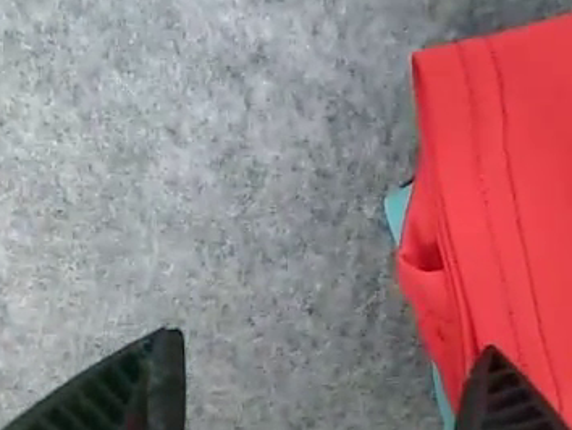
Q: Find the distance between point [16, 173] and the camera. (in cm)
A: about 21.5 centimetres
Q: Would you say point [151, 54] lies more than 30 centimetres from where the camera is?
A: no
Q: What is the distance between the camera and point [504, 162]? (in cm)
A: about 17.0 centimetres
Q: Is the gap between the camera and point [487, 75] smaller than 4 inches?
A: no
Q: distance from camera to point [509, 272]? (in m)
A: about 0.173 metres
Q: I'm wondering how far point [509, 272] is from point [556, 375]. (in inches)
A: about 1.1 inches
